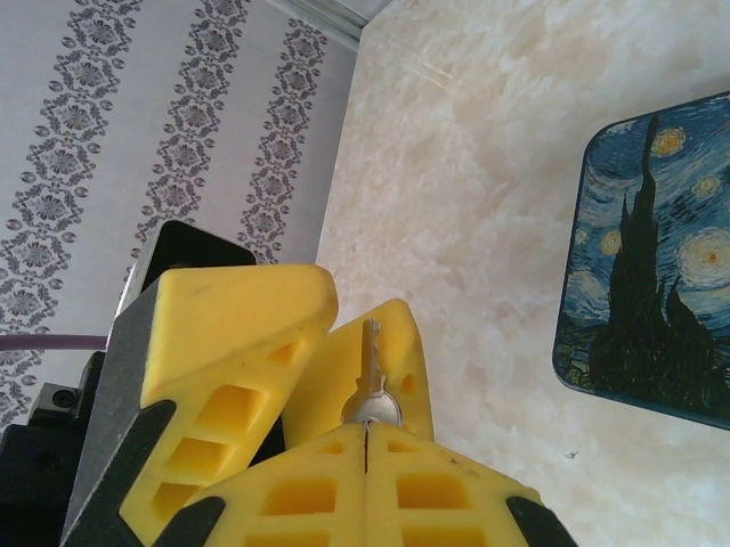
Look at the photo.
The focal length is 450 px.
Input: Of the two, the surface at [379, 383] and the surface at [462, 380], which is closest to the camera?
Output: The surface at [379, 383]
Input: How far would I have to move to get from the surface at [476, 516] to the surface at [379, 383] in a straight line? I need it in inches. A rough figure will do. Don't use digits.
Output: Two inches
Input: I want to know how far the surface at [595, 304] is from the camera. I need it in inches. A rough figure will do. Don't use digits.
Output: Eight inches
